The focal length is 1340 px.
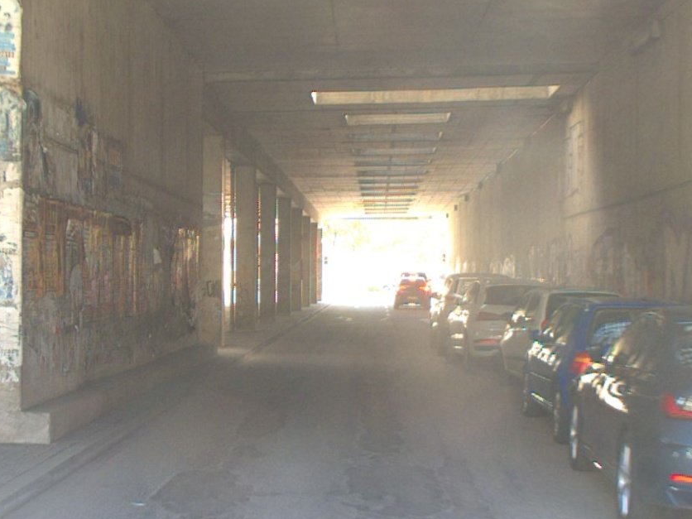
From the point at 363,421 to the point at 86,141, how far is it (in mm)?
4248

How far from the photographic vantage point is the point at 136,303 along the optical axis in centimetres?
1712

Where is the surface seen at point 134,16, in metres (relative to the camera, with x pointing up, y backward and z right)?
(2.94, -16.99, -2.69)

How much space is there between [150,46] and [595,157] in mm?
9903

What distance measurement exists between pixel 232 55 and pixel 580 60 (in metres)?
6.24

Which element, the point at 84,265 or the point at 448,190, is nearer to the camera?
the point at 84,265

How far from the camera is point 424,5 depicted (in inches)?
736

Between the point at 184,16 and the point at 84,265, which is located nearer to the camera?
the point at 84,265

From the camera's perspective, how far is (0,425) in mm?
11549

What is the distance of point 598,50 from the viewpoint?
23.0 metres

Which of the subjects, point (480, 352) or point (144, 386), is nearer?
point (144, 386)

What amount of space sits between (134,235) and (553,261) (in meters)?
15.7

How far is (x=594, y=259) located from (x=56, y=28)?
46.8 ft

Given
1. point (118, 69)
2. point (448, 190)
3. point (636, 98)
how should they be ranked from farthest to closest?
1. point (448, 190)
2. point (636, 98)
3. point (118, 69)

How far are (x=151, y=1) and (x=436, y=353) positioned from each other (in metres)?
12.2

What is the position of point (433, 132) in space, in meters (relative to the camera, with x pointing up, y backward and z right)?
(3.17, -35.43, 2.29)

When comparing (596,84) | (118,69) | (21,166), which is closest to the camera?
(21,166)

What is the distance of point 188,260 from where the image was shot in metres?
22.0

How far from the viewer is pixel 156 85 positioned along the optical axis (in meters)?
18.8

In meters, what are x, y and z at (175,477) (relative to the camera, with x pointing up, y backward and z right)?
(-1.69, -10.78, -1.39)

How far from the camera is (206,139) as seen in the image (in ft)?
90.2

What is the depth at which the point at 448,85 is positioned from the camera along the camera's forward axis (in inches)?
997

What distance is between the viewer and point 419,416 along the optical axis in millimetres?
15614
